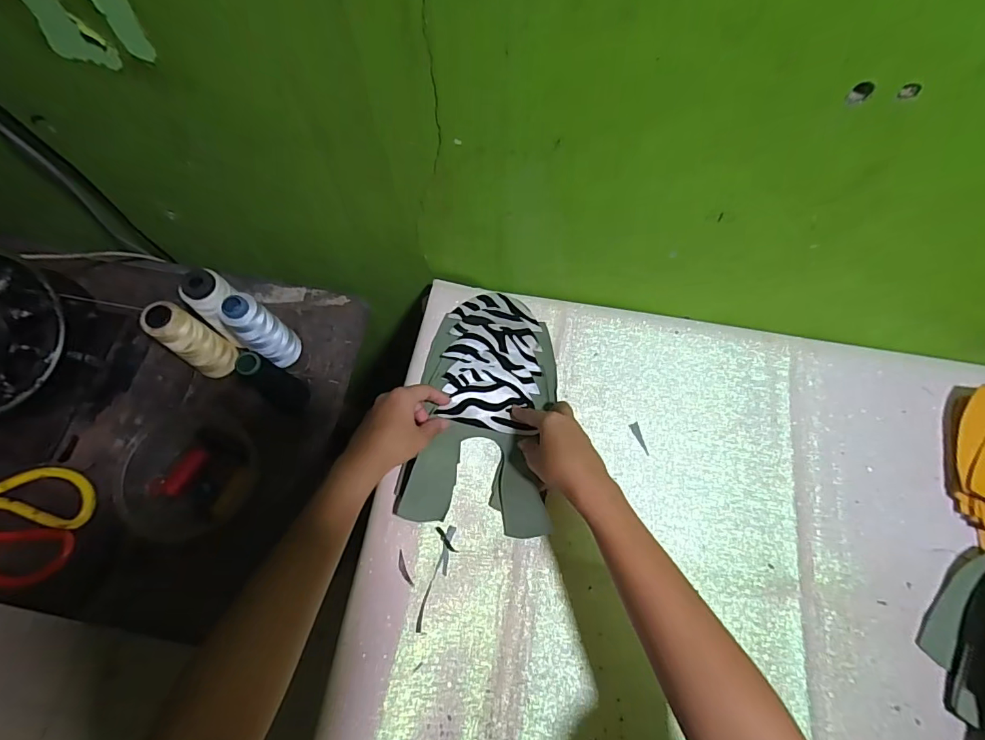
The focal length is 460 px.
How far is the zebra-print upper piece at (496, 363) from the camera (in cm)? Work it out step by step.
Opposite edges: (494, 291), (493, 430)
Real size ≈ 15.6 cm
Size in pixels = √((494 − 493)² + (430 − 291)²) = 139 px
Depth = focal length × real size ÷ size in pixels = 460 × 15.6 ÷ 139 = 51.6 cm
